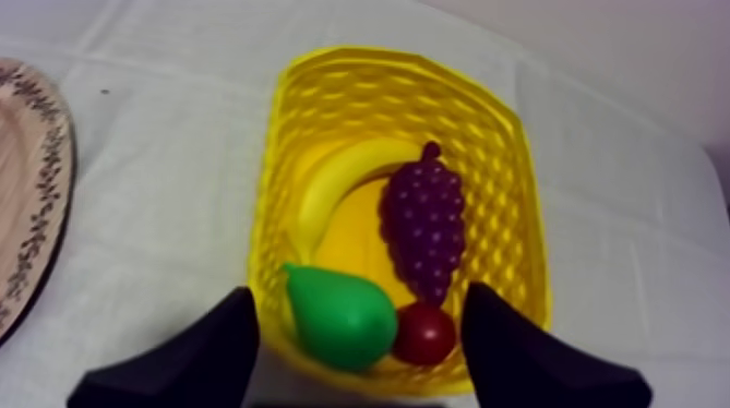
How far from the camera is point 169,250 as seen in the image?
285mm

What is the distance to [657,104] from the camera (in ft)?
1.760

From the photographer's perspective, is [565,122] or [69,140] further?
[565,122]

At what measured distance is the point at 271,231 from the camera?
0.757 feet

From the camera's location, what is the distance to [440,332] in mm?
278

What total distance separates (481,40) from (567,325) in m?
0.343

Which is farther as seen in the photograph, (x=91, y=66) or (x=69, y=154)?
(x=91, y=66)

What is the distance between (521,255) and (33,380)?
36.1 cm

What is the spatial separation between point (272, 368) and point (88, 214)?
0.181 metres

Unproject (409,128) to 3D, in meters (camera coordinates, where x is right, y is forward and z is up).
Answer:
(0.036, 0.341, 0.062)

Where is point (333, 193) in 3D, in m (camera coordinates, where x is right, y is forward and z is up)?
(-0.023, 0.306, 0.007)

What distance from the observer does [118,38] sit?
0.342 meters

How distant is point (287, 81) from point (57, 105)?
0.224m

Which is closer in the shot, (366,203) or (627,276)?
(366,203)

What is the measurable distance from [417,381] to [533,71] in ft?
1.372

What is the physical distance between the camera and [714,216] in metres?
0.505

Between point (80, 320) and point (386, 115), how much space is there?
283 mm

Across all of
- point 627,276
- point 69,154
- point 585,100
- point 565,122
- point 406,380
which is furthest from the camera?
point 585,100

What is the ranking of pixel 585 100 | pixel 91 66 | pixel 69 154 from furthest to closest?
1. pixel 585 100
2. pixel 91 66
3. pixel 69 154

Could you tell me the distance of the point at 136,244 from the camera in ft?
0.917

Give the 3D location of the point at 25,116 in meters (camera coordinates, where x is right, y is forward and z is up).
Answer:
(-0.298, 0.279, 0.077)

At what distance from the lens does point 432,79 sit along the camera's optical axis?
29.6 centimetres

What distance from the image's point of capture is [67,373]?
0.743 feet
